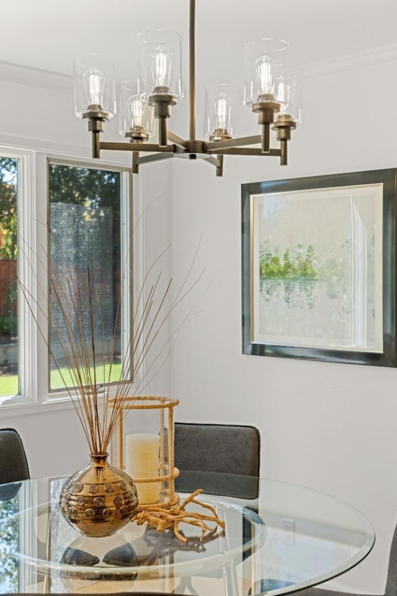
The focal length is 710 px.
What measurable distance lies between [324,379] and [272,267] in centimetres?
66

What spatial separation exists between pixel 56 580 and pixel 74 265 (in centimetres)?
241

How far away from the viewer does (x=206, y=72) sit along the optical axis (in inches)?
145

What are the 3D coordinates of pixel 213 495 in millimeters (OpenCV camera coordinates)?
(52, 679, 2432)

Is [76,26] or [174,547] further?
[76,26]

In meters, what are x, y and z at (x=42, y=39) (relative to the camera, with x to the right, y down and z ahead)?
(-0.70, -1.16, 3.17)

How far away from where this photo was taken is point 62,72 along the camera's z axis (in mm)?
3697

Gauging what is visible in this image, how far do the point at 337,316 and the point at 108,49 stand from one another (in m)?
1.70

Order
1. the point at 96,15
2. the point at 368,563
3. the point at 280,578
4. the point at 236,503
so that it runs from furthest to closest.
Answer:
the point at 368,563 > the point at 96,15 > the point at 236,503 > the point at 280,578

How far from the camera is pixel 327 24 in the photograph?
298cm

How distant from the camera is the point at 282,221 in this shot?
377cm

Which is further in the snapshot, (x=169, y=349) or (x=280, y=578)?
(x=169, y=349)

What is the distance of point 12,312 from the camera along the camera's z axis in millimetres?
3711

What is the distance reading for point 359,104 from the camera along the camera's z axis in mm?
3463

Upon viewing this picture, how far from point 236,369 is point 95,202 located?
1258mm

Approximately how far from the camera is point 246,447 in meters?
2.95

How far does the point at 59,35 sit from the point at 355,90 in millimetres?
1442

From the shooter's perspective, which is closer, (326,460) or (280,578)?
(280,578)

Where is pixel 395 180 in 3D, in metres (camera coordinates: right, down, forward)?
(0.92, -0.55, 3.29)

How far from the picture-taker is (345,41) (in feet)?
10.5

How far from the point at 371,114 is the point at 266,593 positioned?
243cm

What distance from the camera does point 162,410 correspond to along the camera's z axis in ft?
7.79

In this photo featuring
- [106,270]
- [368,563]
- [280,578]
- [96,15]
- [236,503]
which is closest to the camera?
[280,578]
